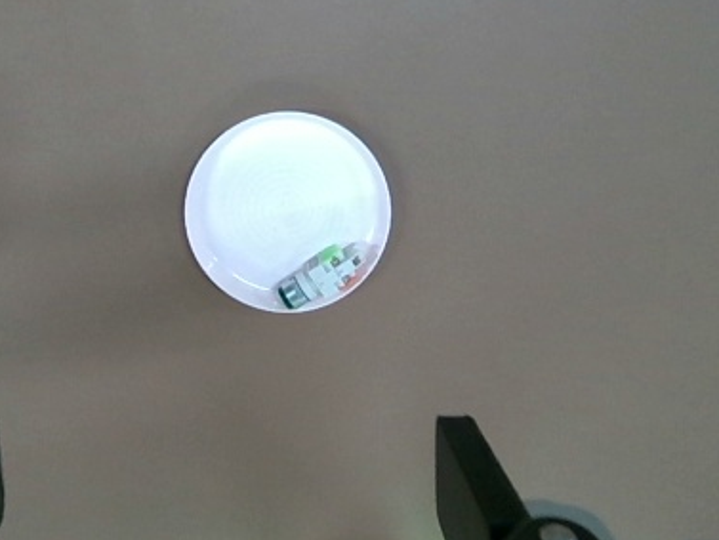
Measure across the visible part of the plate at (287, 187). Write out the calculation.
Actual span: about 18.3 cm
Opposite edges: (185, 211), (390, 211)
Apparent span = 390 - 185 = 205 px
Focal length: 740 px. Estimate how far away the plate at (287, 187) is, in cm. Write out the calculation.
Depth = focal length * actual span / apparent span = 740 * 18.3 / 205 = 66.1 cm
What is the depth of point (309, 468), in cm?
72.1
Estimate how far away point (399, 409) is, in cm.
70.8
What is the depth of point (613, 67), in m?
0.650
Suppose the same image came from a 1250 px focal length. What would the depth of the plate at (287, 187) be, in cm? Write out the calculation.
Depth = focal length * actual span / apparent span = 1250 * 18.3 / 205 = 111.6 cm
